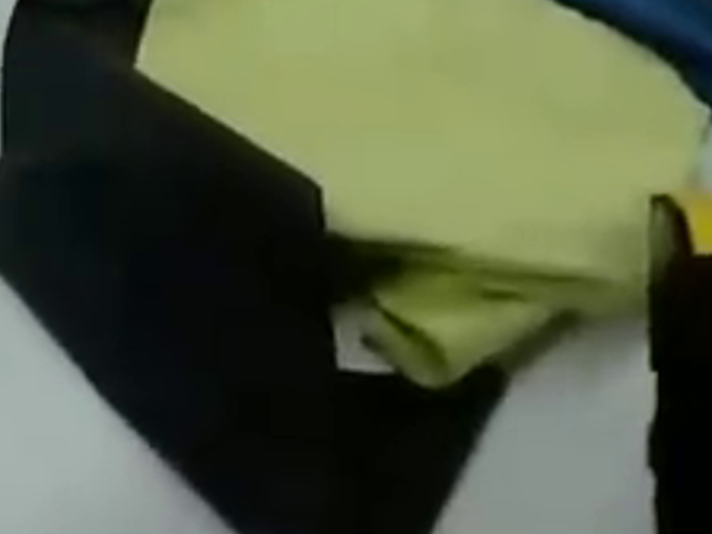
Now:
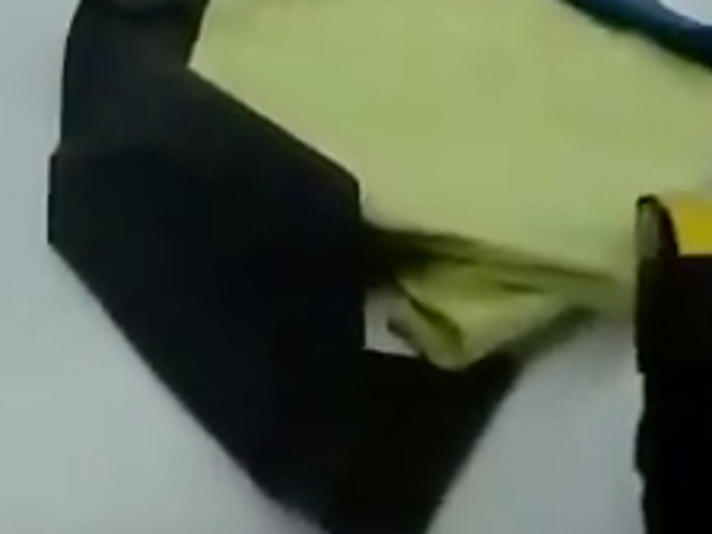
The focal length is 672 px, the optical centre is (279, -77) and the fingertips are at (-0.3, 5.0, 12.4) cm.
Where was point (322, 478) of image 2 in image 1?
[302, 514]
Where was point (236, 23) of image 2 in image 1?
[185, 17]
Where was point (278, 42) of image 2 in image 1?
[230, 37]
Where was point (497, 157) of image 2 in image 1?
[468, 153]
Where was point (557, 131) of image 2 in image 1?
[530, 123]
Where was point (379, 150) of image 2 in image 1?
[342, 153]
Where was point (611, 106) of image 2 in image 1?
[584, 96]
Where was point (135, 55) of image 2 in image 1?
[77, 57]
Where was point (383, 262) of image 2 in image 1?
[352, 274]
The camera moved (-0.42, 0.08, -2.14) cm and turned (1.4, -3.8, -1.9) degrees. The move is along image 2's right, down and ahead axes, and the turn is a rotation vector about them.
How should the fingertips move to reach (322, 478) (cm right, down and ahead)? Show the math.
In image 1: (302, 514)
Lens distortion: too large to triangulate
Estimated depth ≈ 15.4 cm
Right of the camera ≈ 1.3 cm
Down from the camera ≈ 17.1 cm
From the fingertips = (right, down, depth) − fingertips = (1.3, 17.1, 15.4) − (-0.3, 5.0, 12.4) = (1.6, 12.1, 3.0) cm
Would closing now pinch that exact spot? no
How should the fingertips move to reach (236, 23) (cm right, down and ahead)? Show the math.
In image 1: (185, 17)
Lens distortion: small
Without the rotation = (185, 17) rotated by (-1.4, 3.8, 1.9) degrees = (227, 31)
Disparity in x = 227 − 236 = -9 px, too small to triangulate
Estimated depth ≈ 36.3 cm
Right of the camera = (x − centre x) × depth ÷ focal length = (236 − 279) × 36.3 ÷ 672 = -2.3 cm
Down from the camera = (y − centre y) × depth ÷ focal length = (23 − (-77)) × 36.3 ÷ 672 = 5.4 cm
From the fingertips = (right, down, depth) − fingertips = (-2.3, 5.4, 36.3) − (-0.3, 5.0, 12.4) = (-2.0, 0.4, 23.9) cm
Would closing now pinch that exact spot? no
